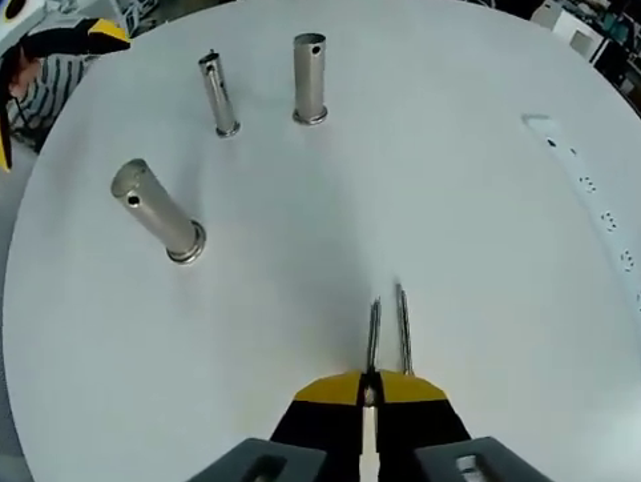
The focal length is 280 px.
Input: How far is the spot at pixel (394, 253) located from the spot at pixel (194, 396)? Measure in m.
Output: Approx. 0.132m
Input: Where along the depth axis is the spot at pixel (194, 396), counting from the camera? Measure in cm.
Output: Approx. 11.8cm
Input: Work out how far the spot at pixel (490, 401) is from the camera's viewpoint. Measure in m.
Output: Approx. 0.111m
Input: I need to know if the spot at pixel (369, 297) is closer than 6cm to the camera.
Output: No
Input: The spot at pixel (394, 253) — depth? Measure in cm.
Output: Approx. 14.9cm
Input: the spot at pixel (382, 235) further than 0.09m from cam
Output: Yes
